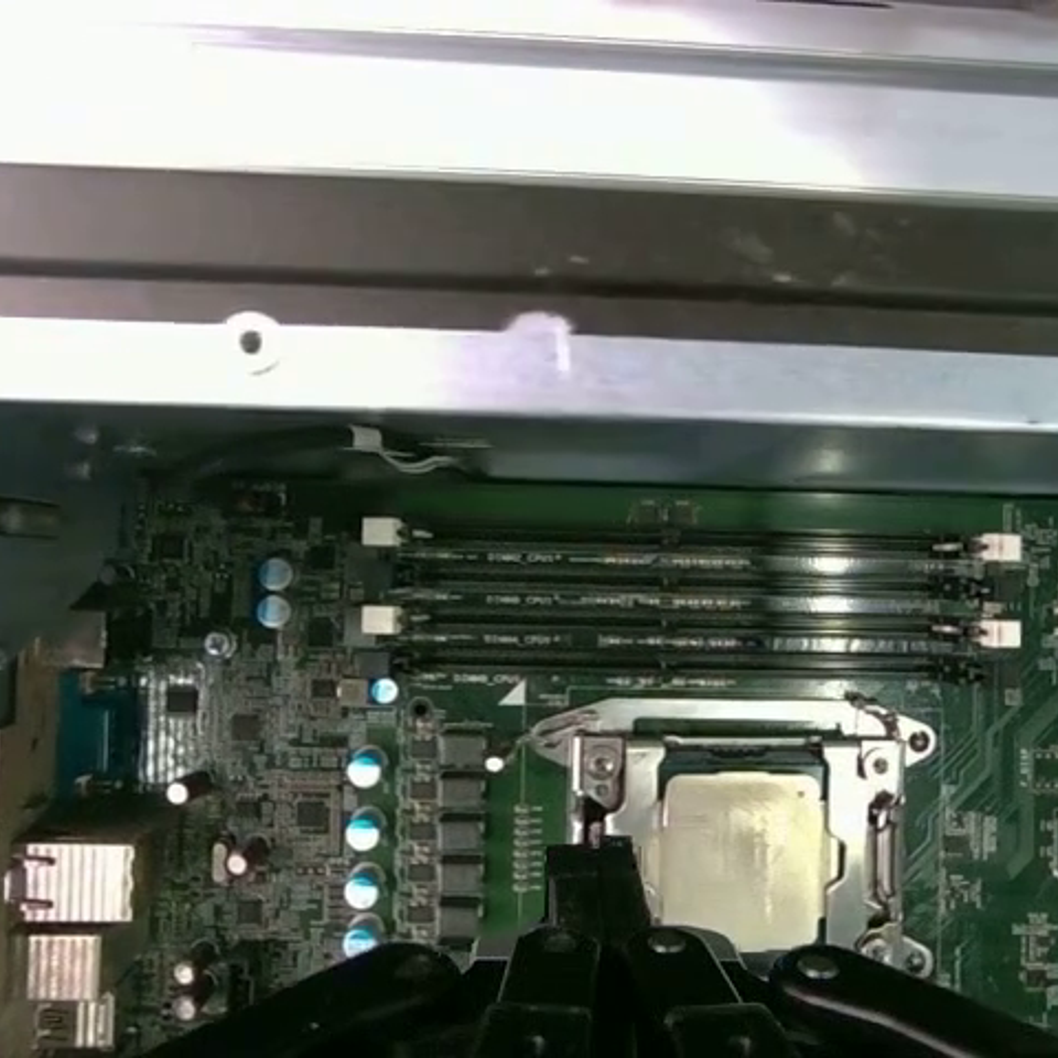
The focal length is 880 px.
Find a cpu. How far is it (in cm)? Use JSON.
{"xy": [741, 847], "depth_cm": 21.1}
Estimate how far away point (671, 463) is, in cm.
19.8
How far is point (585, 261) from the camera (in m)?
0.069
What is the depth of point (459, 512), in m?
0.217
